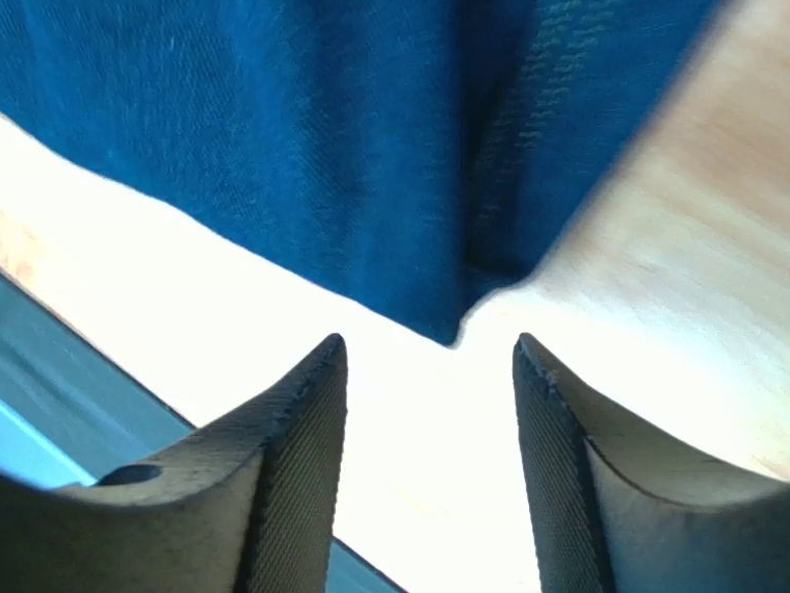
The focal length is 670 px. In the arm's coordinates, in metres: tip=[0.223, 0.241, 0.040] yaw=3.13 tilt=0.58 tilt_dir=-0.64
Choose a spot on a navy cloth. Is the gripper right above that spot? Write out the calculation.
Navy cloth: at (360, 65)
Spot straight below the gripper: (474, 290)
Offset right in the image ≈ -0.028 m
Offset up in the image ≈ 0.053 m
Image right, in the arm's axes = (cos(yaw), sin(yaw)) = (cos(3.13), sin(3.13)) = (-1.000, 0.012)
Image up, in the arm's axes = (-sin(yaw), cos(yaw)) = (-0.012, -1.000)
Move = offset right × image right + offset up × image up = -0.028 × (-1.000, 0.012) + 0.053 × (-0.012, -1.000) = (0.027, -0.053) m
Target = tip + move = (0.223, 0.241) + (0.027, -0.053) = (0.250, 0.188) m
Length of the move = √(0.027² + (-0.053)²) = 0.059 m
Lined up (within 0.02 m)? 0.059 ≥ 0.02, so no
